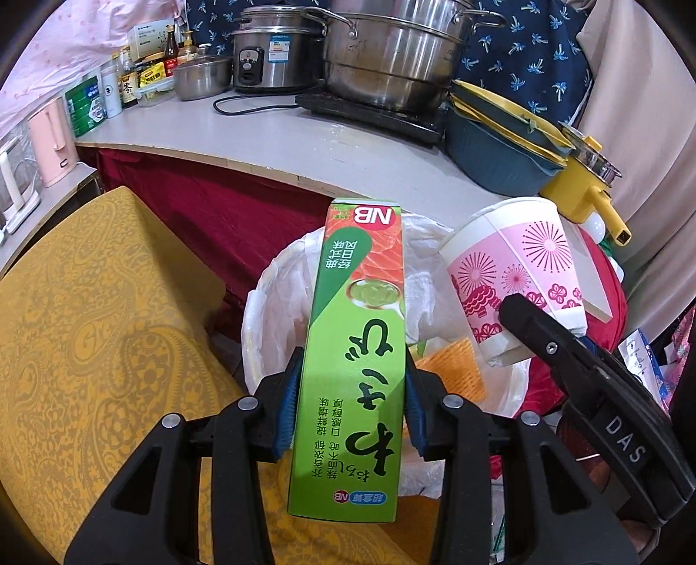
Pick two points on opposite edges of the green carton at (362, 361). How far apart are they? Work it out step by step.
Actual span ~ 3.8 cm
Endpoints: (304, 356), (404, 365)
Span in the image = sqrt((404 - 304)**2 + (365 - 356)**2) = 100 px
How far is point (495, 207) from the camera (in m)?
0.139
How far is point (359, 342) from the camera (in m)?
0.102
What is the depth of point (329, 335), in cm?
10.4
